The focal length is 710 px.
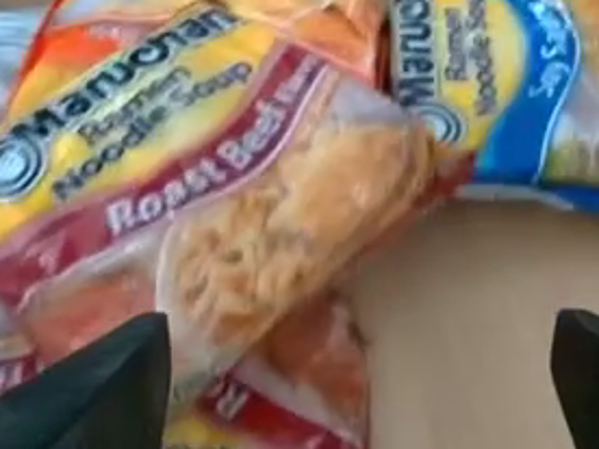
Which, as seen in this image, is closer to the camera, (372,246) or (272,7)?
(372,246)

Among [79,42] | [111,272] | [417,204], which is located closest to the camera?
[111,272]

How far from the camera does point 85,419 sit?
74 millimetres

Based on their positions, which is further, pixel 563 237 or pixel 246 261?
pixel 563 237

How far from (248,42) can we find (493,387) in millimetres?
136

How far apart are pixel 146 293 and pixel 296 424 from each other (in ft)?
0.185

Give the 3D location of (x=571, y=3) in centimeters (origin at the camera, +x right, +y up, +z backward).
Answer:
(10.4, 8.5, -26.7)

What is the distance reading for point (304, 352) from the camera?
20.4cm

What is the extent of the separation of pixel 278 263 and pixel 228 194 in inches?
0.90

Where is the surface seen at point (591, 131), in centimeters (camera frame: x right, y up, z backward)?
(9.7, 3.1, -23.2)

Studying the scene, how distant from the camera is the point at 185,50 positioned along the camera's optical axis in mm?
215

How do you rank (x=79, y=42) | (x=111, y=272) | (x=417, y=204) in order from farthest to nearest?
(x=79, y=42), (x=417, y=204), (x=111, y=272)

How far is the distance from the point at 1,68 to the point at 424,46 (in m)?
0.154

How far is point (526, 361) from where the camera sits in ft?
0.767

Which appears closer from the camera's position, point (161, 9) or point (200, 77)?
point (200, 77)

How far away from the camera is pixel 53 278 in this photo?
0.174 m

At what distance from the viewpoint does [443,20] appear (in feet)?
0.863

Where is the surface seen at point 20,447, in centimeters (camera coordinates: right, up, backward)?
(-2.5, -2.0, -6.4)

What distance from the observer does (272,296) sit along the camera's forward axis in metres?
0.172

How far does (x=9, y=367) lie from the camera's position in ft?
0.632

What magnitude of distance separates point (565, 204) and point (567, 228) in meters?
0.027

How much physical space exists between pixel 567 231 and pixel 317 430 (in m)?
0.126

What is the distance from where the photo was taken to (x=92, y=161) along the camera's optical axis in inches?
7.45
